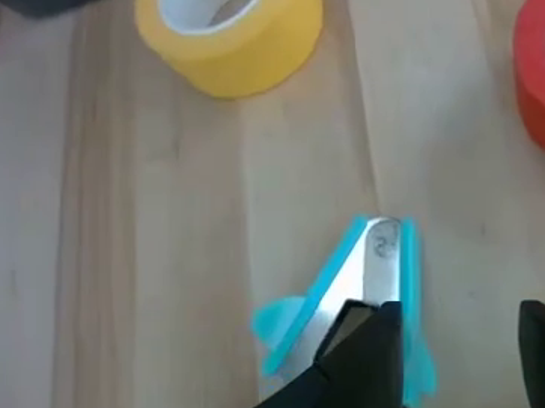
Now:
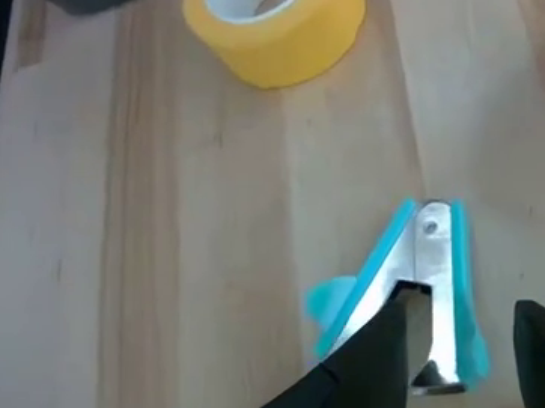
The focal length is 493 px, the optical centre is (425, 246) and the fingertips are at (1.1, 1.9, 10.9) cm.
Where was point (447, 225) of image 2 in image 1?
[397, 242]
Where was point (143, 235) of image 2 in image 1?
[99, 246]
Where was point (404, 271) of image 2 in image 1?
[353, 290]
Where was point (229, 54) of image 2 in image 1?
[184, 66]
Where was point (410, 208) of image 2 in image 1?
[361, 225]
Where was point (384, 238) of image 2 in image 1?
[334, 256]
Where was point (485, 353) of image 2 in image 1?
[432, 371]
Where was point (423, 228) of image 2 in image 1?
[374, 245]
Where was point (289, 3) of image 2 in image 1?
[244, 14]
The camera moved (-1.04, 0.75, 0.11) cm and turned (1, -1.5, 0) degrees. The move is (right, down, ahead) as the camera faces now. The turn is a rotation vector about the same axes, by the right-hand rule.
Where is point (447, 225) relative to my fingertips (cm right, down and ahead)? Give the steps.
In image 1: (397, 242)
Lens distortion: small
With the camera's turn undone = (397, 242) rotated by (-1, 1.5, 0) degrees = (410, 251)
Parallax in x = 410 - 447 = -37 px
Pixels from centre = 410 - 425 = -15 px
Depth = (focal length × move right - pixels from centre × move ahead) / parallax = (493 × (-1.04) - (-15) × 0.11) / (-37) = (-512.72 - (-1.65)) / (-37) = -511.07 / (-37) = 13.8 cm
Right of the camera = (x - centre x) × depth / focal length = (447 - 425) × 13.8 / 493 = 0.6 cm
Down from the camera = (y - centre y) × depth / focal length = (225 - 246) × 13.8 / 493 = -0.6 cm
From the fingertips = (right, down, depth) - fingertips = (0.6, -0.6, 13.8) - (1.1, 1.9, 10.9) = (-0.5, -2.5, 2.9) cm
Between the fingers? no
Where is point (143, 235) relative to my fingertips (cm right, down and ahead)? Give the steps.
In image 1: (99, 246)
Lens distortion: small
With the camera's turn undone = (99, 246) rotated by (-1, 1.5, 0) degrees = (117, 255)
Parallax in x = 117 - 143 = -26 px
Pixels from centre = 117 - 425 = -308 px
Depth = (focal length × move right - pixels from centre × move ahead) / parallax = (493 × (-1.04) - (-308) × 0.11) / (-26) = (-512.72 - (-33.88)) / (-26) = -478.84 / (-26) = 18.4 cm
Right of the camera = (x - centre x) × depth / focal length = (143 - 425) × 18.4 / 493 = -10.5 cm
Down from the camera = (y - centre y) × depth / focal length = (235 - 246) × 18.4 / 493 = -0.4 cm
From the fingertips = (right, down, depth) - fingertips = (-10.5, -0.4, 18.4) - (1.1, 1.9, 10.9) = (-11.6, -2.3, 7.5) cm
Between the fingers? no
